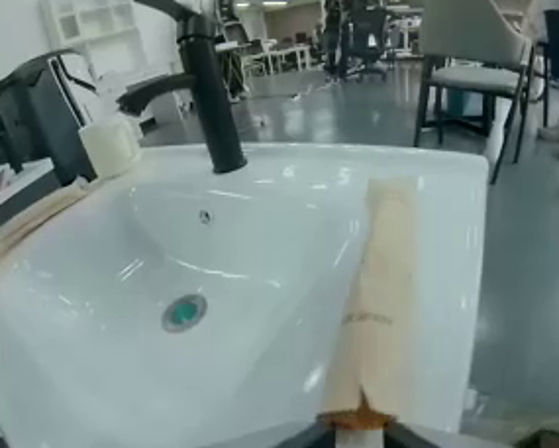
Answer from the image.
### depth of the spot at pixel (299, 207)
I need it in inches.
about 11.5 in

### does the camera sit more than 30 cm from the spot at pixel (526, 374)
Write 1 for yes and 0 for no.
1

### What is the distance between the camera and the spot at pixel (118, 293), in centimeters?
about 39.7 cm

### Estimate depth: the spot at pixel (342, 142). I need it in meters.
about 1.886 m

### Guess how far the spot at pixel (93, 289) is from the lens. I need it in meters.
about 0.394 m

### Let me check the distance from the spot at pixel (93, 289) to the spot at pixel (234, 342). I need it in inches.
about 9.4 in

